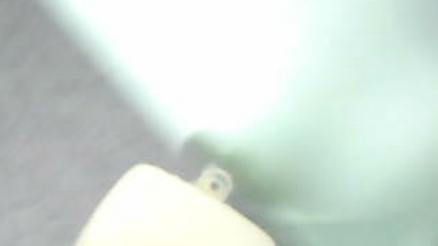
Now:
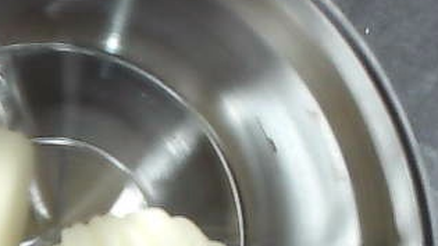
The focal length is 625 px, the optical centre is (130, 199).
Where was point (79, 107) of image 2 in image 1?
out of view
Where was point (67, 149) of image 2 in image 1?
out of view
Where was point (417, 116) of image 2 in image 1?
out of view
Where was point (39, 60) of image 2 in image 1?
out of view
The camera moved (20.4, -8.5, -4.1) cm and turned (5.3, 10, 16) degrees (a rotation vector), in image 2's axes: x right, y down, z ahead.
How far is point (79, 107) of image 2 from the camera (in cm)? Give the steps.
Same point in image 1: out of view, so can't triangulate
Estimated depth ~ 22.1 cm
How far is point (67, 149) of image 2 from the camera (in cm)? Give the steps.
Same point in image 1: out of view, so can't triangulate
Estimated depth ~ 21.8 cm
